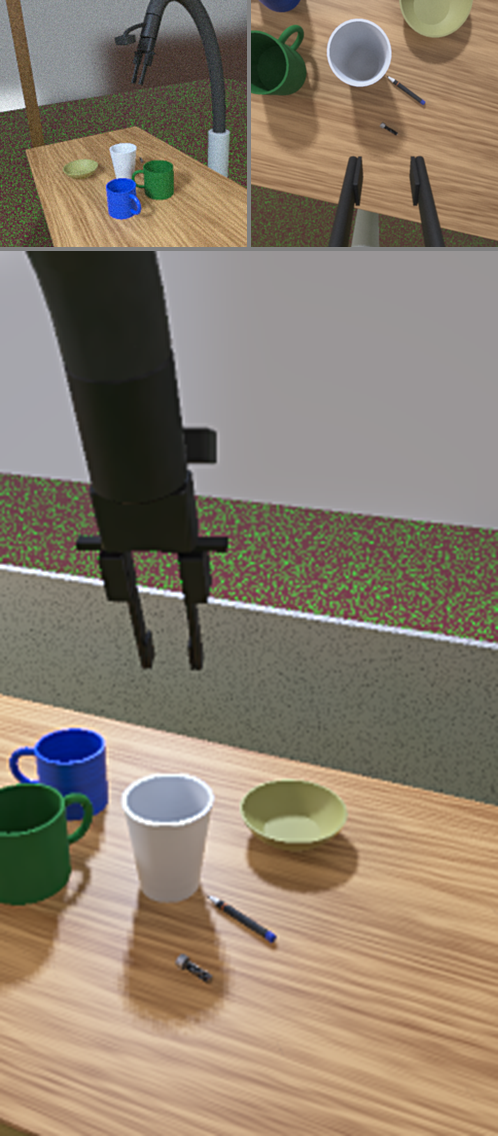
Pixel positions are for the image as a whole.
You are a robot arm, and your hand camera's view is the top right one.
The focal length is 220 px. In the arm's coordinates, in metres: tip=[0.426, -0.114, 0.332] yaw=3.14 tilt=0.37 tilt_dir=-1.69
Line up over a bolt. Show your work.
Bolt: at (388, 128)
Spot straight below the gripper: (379, 120)
Error right in the picture ≈ 0.017 m
Error up in the picture ≈ -0.015 m
Picture right, in the arm's axes = (cos(yaw), sin(yaw)) = (cos(3.14), sin(3.14)) = (-1.000, 0.002)
Picture up, in the arm's axes = (-sin(yaw), cos(yaw)) = (-0.002, -1.000)
Move = error right × picture right + error up × picture up = 0.017 × (-1.000, 0.002) + (-0.015) × (-0.002, -1.000) = (-0.017, 0.015) m
Goal = tip + move = (0.426, -0.114) + (-0.017, 0.015) = (0.409, -0.099) m
Distance to move = √((-0.017)² + 0.015²) = 0.023 m
Lined up before the move (within 0.02 m)? 0.023 ≥ 0.02, so no
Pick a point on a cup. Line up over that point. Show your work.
Cup: at (359, 52)
Spot straight below the gripper: (379, 120)
Error right in the picture ≈ -0.035 m
Error up in the picture ≈ 0.122 m
Picture right, in the arm's axes = (cos(yaw), sin(yaw)) = (cos(3.14), sin(3.14)) = (-1.000, 0.002)
Picture up, in the arm's axes = (-sin(yaw), cos(yaw)) = (-0.002, -1.000)
Move = error right × picture right + error up × picture up = -0.035 × (-1.000, 0.002) + 0.122 × (-0.002, -1.000) = (0.035, -0.122) m
Goal = tip + move = (0.426, -0.114) + (0.035, -0.122) = (0.461, -0.236) m
Distance to move = √(0.035² + (-0.122)²) = 0.127 m
Lined up before the move (within 0.02 m)? 0.127 ≥ 0.02, so no
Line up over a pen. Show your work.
Pen: at (407, 91)
Spot straight below the gripper: (379, 120)
Error right in the picture ≈ 0.052 m
Error up in the picture ≈ 0.054 m
Picture right, in the arm's axes = (cos(yaw), sin(yaw)) = (cos(3.14), sin(3.14)) = (-1.000, 0.002)
Picture up, in the arm's axes = (-sin(yaw), cos(yaw)) = (-0.002, -1.000)
Move = error right × picture right + error up × picture up = 0.052 × (-1.000, 0.002) + 0.054 × (-0.002, -1.000) = (-0.052, -0.054) m
Goal = tip + move = (0.426, -0.114) + (-0.052, -0.054) = (0.374, -0.168) m
Distance to move = √((-0.052)² + (-0.054)²) = 0.075 m
Lined up before the move (within 0.02 m)? 0.075 ≥ 0.02, so no
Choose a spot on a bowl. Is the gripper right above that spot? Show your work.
Bowl: at (435, 15)
Spot straight below the gripper: (379, 120)
Error right in the picture ≈ 0.101 m
Error up in the picture ≈ 0.184 m
Picture right, in the arm's axes = (cos(yaw), sin(yaw)) = (cos(3.14), sin(3.14)) = (-1.000, 0.002)
Picture up, in the arm's axes = (-sin(yaw), cos(yaw)) = (-0.002, -1.000)
Move = error right × picture right + error up × picture up = 0.101 × (-1.000, 0.002) + 0.184 × (-0.002, -1.000) = (-0.101, -0.184) m
Goal = tip + move = (0.426, -0.114) + (-0.101, -0.184) = (0.325, -0.298) m
Distance to move = √((-0.101)² + (-0.184)²) = 0.210 m
Lined up (within 0.02 m)? 0.210 ≥ 0.02, so no
